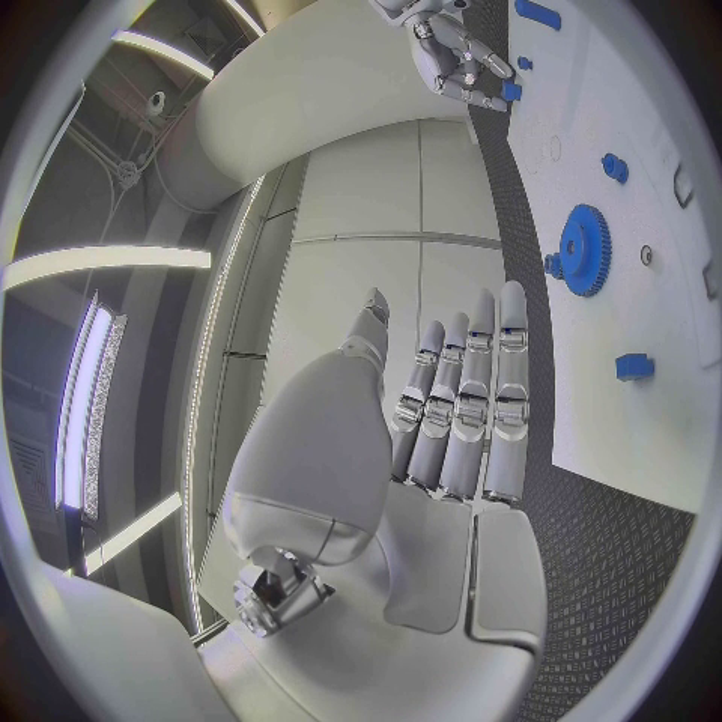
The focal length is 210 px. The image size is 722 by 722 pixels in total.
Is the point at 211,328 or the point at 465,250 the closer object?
the point at 465,250

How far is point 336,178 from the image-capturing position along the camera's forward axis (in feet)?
3.329

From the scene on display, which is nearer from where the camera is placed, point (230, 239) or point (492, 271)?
point (492, 271)

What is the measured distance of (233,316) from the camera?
1.345 m

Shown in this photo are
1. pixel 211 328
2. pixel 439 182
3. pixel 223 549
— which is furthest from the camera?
pixel 211 328

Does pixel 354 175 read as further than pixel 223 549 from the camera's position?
Yes

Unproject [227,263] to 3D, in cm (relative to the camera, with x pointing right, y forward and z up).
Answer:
(-88.2, 110.1, 50.7)

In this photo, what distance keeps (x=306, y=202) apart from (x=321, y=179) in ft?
0.494

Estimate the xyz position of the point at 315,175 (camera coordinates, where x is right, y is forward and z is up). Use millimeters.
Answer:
(-306, 1061, 931)

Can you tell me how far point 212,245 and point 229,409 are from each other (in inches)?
36.97

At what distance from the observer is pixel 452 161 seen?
845mm

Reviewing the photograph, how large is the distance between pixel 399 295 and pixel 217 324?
1.224 m

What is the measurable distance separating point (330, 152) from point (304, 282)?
76.2 cm

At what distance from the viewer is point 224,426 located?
1.301 m

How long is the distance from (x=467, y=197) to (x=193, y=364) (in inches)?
66.31

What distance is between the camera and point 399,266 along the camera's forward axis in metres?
0.875

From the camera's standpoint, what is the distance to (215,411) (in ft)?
4.132

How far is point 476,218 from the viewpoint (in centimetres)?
79.7

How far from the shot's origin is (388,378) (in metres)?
0.838

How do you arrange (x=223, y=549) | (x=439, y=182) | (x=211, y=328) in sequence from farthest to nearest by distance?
(x=211, y=328) → (x=439, y=182) → (x=223, y=549)

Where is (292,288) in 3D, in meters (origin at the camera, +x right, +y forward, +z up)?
(-0.374, 1.009, 0.308)

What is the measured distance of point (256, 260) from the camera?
4.626 ft

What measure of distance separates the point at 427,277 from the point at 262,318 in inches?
43.68
